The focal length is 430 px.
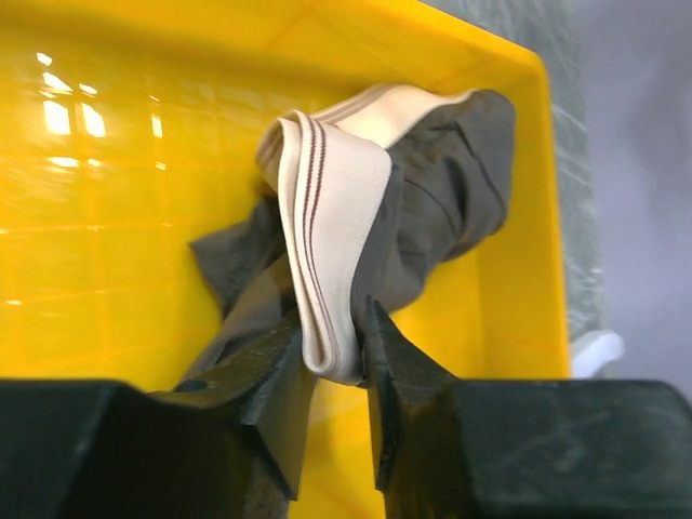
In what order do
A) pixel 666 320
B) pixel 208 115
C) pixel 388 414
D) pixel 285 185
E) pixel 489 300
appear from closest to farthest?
pixel 388 414 < pixel 285 185 < pixel 208 115 < pixel 489 300 < pixel 666 320

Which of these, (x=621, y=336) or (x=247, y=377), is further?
(x=621, y=336)

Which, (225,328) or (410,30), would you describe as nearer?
(225,328)

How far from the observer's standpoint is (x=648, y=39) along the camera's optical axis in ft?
1.396

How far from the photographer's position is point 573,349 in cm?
42.0

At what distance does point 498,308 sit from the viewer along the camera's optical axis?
0.318 meters

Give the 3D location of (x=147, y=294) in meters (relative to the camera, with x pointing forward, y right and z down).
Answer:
(0.179, -0.088, 0.016)

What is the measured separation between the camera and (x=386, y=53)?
22.4 cm

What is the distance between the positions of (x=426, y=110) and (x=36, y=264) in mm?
207

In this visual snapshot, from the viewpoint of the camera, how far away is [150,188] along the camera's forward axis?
7.15 inches

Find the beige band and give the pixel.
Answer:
[331, 205]

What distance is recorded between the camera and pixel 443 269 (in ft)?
0.997

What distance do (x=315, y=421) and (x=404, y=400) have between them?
181 millimetres

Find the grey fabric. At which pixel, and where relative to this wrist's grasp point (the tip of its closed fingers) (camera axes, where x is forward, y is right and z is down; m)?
(433, 205), offset (0.077, 0.047, -0.046)

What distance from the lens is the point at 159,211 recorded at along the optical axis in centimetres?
18.4

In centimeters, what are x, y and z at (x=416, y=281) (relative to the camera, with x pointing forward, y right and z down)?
(22.4, 3.3, 1.3)

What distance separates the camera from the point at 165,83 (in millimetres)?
187

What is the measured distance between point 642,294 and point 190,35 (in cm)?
50.4

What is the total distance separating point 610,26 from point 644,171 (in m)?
0.159
